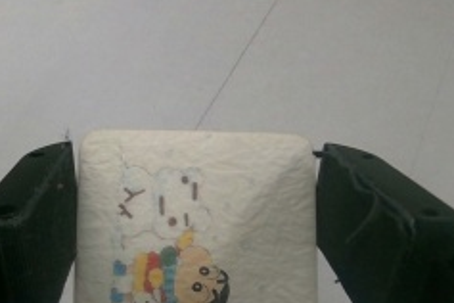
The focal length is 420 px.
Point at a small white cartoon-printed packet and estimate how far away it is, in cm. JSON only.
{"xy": [198, 294], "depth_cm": 8.9}
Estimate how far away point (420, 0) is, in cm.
22.6
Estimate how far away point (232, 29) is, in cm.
20.7
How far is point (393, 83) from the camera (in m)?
0.201
